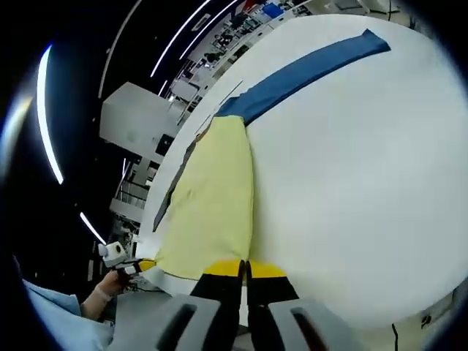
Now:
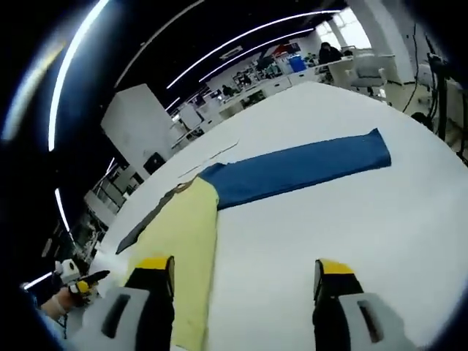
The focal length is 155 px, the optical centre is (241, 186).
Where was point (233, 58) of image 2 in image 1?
[205, 26]
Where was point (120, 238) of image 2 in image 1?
[154, 218]
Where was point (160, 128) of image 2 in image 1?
[160, 112]
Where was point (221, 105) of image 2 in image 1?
[211, 70]
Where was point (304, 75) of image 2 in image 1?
[284, 18]
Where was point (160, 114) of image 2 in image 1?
[155, 100]
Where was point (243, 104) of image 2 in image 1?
[232, 62]
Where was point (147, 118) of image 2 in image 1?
[143, 108]
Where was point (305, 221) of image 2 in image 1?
[332, 95]
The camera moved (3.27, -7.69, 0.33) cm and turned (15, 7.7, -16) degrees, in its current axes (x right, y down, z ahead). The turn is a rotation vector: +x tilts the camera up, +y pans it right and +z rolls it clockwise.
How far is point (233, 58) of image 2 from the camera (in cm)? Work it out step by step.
In image 1: (205, 26)
Lens distortion: too large to triangulate
Depth ≈ 429.9 cm
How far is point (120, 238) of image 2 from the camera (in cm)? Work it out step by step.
In image 1: (154, 218)
Lens distortion: too large to triangulate
Depth ≈ 55.3 cm
